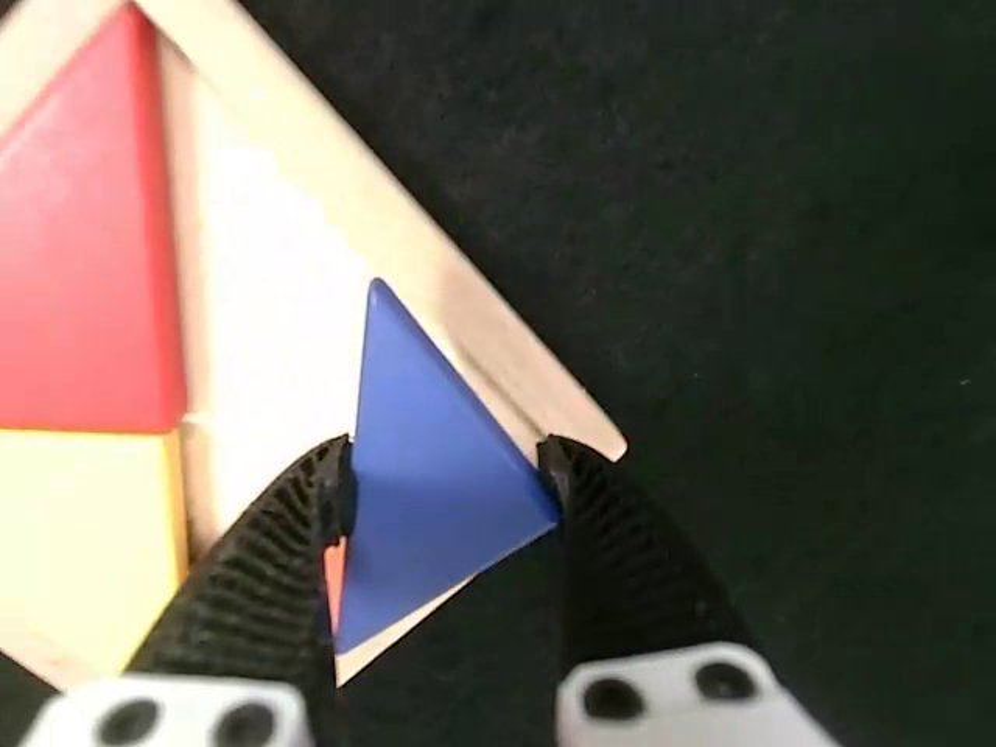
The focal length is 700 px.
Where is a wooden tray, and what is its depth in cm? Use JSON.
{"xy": [490, 350], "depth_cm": 13.8}
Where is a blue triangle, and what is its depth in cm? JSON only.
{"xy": [422, 422], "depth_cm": 12.3}
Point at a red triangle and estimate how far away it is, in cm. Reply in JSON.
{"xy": [78, 234], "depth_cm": 12.3}
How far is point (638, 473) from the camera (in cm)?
15.3
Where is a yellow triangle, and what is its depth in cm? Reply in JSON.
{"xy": [78, 531], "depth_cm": 14.0}
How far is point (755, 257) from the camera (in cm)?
13.9
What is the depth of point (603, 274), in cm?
13.8
